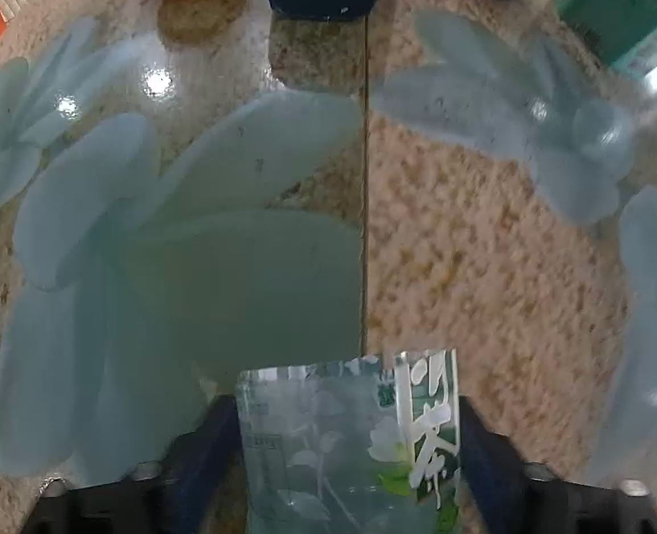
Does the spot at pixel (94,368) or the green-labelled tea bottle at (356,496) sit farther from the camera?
the spot at pixel (94,368)

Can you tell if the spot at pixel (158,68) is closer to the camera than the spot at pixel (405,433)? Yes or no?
no

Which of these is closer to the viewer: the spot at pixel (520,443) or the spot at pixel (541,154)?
the spot at pixel (520,443)

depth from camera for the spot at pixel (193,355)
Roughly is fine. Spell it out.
twelve centimetres

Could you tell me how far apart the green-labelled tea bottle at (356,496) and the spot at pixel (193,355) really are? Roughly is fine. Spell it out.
eight centimetres

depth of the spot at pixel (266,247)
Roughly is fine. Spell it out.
thirteen centimetres

